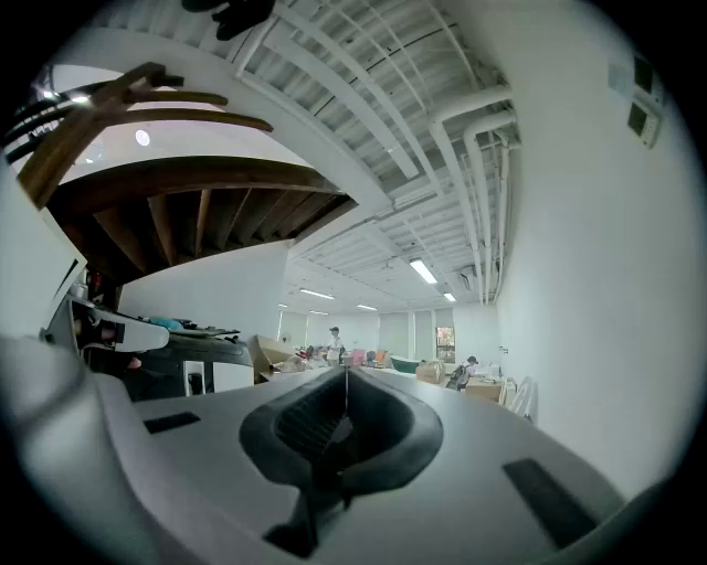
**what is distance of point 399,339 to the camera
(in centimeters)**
576.8

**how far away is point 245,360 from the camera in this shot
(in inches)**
26.3

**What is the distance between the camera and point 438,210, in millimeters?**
1730

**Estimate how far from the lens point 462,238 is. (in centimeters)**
218.7

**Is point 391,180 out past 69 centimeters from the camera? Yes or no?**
yes

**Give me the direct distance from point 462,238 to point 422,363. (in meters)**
4.539

